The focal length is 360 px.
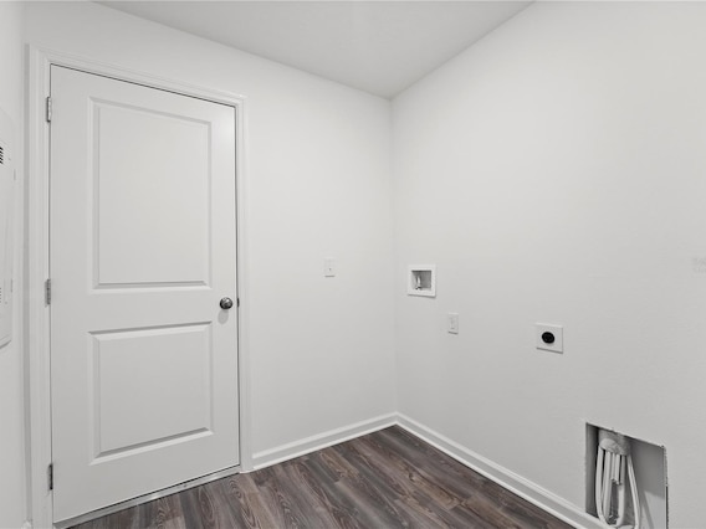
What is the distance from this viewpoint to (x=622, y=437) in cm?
153

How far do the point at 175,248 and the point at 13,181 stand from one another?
672mm

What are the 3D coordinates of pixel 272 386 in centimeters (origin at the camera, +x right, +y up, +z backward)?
(-48, -72, -213)

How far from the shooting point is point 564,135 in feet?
5.44

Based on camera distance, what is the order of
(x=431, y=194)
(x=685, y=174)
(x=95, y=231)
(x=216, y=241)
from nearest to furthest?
(x=685, y=174) → (x=95, y=231) → (x=216, y=241) → (x=431, y=194)

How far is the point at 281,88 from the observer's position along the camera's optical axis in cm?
219

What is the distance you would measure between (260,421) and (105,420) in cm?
77

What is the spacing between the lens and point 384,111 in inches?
105

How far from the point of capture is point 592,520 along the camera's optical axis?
1558mm

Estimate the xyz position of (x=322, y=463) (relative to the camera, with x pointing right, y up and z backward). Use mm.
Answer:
(-181, -1163, -2108)

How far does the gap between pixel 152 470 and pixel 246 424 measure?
49 cm

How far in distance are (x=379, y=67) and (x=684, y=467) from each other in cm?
239

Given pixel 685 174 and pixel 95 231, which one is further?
pixel 95 231

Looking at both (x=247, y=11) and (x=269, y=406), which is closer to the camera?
(x=247, y=11)

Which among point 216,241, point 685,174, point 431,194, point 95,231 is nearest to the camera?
point 685,174

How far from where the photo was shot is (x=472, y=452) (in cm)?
208

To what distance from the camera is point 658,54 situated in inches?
53.9

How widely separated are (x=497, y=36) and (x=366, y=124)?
3.10ft

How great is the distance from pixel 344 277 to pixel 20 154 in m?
1.73

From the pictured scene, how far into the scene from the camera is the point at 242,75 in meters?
2.05

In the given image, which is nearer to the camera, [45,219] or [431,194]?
[45,219]

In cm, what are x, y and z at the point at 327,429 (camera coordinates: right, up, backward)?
(-17, -106, -234)

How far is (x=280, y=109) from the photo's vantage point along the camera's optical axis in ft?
7.14
